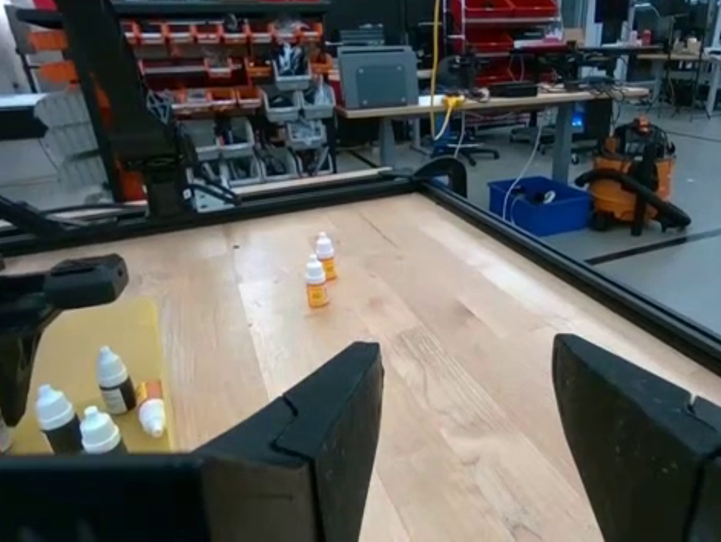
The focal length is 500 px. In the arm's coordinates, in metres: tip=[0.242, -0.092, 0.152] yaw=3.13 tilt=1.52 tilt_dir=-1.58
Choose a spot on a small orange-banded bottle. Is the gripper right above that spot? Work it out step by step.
Small orange-banded bottle: pixel (318, 298)
Spot straight below the gripper: below the picture
Gap right in the picture ≈ -0.111 m
Gap up in the picture ≈ 0.325 m
Picture right, in the arm's axes = (cos(yaw), sin(yaw)) = (cos(3.13), sin(3.13)) = (-1.000, 0.012)
Picture up, in the arm's axes = (-sin(yaw), cos(yaw)) = (-0.012, -1.000)
Move = gap right × picture right + gap up × picture up = -0.111 × (-1.000, 0.012) + 0.325 × (-0.012, -1.000) = (0.107, -0.326) m
Target = tip + move = (0.242, -0.092) + (0.107, -0.326) = (0.349, -0.418) m
Distance to move = √(0.107² + (-0.326)²) = 0.343 m
Lined up (within 0.02 m)? 0.343 ≥ 0.02, so no
